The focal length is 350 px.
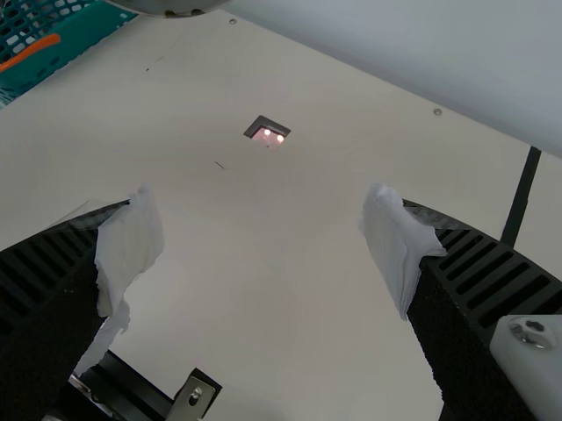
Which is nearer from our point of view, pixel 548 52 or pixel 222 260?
pixel 222 260

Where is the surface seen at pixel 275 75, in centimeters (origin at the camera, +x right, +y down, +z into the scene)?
(-1.1, -24.3, 62.4)

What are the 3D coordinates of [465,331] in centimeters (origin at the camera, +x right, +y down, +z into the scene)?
(3.7, 2.4, 6.8)

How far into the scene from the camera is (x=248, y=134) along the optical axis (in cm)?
55.9

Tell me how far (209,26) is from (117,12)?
17.2cm

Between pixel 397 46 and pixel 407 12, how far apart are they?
6.2 cm

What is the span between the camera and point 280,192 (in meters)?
0.511

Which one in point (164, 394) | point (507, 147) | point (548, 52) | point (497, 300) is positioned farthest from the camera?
point (507, 147)

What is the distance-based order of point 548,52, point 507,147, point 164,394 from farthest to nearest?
point 507,147 → point 548,52 → point 164,394

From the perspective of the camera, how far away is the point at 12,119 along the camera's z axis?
556mm

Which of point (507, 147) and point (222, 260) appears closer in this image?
point (222, 260)

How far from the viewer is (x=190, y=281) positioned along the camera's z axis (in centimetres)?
44.3

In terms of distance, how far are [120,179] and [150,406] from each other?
310 mm

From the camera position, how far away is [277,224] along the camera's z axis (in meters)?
0.487

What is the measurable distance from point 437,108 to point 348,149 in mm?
195

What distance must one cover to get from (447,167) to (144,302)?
0.485m

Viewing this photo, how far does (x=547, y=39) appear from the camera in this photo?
1.608ft

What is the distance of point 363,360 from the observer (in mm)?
408

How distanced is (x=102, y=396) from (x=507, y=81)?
733mm

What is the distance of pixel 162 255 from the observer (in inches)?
18.05

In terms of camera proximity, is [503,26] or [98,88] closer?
[503,26]

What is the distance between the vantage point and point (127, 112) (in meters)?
0.572

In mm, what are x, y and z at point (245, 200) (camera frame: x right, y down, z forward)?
(-53, -14, 503)
